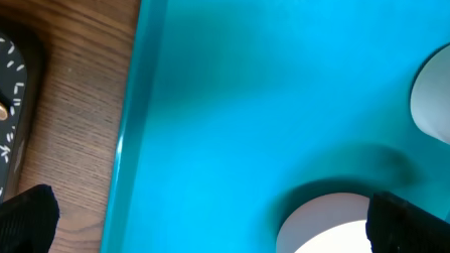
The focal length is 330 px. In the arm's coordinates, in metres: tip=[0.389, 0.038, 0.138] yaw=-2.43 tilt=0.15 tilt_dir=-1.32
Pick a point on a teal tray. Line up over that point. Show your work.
Teal tray: at (298, 15)
Spot straight below the gripper: (199, 71)
Offset right in the image ≈ 0.067 m
Offset up in the image ≈ 0.039 m
Image right, in the arm's axes = (cos(yaw), sin(yaw)) = (cos(-2.43), sin(-2.43)) = (-0.757, -0.653)
Image up, in the arm's axes = (-sin(yaw), cos(yaw)) = (0.653, -0.757)
Move = offset right × image right + offset up × image up = 0.067 × (-0.757, -0.653) + 0.039 × (0.653, -0.757) = (-0.025, -0.073) m
Target = tip + move = (0.389, 0.038) + (-0.025, -0.073) = (0.364, -0.035) m
Distance to move = √((-0.025)² + (-0.073)²) = 0.077 m
Lined up before moving (within 0.02 m)? 0.077 ≥ 0.02, so no
